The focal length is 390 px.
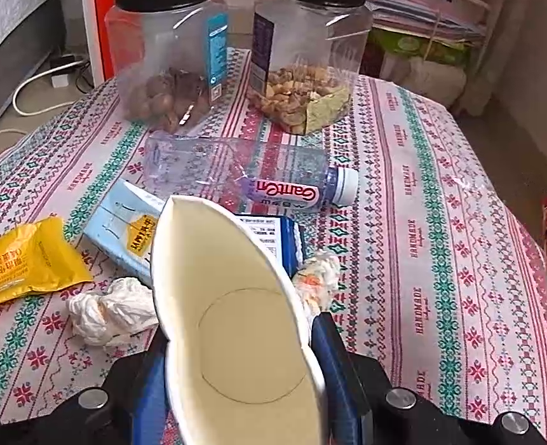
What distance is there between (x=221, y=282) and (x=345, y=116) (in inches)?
14.54

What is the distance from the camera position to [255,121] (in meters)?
0.415

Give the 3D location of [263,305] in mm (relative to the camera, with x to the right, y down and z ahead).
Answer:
(-3, 23, 108)

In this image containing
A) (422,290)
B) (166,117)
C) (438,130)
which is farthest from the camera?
(438,130)

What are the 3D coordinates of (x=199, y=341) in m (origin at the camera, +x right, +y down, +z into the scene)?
(-0.020, 0.032, 0.101)

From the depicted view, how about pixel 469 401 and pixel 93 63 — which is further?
pixel 93 63

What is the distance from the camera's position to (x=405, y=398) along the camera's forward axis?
0.249 feet

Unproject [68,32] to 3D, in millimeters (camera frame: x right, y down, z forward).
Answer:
(-634, -608, 1008)

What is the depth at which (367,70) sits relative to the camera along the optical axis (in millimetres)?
972

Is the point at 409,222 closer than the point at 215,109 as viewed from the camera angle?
Yes

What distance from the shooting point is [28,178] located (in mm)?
330

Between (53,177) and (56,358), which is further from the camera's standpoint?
(53,177)

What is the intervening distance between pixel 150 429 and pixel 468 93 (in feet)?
3.499

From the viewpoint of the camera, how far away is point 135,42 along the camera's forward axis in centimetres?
31.0

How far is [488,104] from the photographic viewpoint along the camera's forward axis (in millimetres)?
973

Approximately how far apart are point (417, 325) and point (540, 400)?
131 millimetres

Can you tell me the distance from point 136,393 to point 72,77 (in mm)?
1054

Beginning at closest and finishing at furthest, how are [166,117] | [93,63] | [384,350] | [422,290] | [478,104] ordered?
[384,350] < [422,290] < [166,117] < [93,63] < [478,104]

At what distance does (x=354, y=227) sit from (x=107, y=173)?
233mm

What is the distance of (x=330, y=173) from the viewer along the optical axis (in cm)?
31.8

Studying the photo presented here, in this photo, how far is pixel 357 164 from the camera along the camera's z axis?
1.243ft

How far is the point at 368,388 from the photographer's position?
8.1 centimetres

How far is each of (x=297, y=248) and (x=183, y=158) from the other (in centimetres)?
12.3
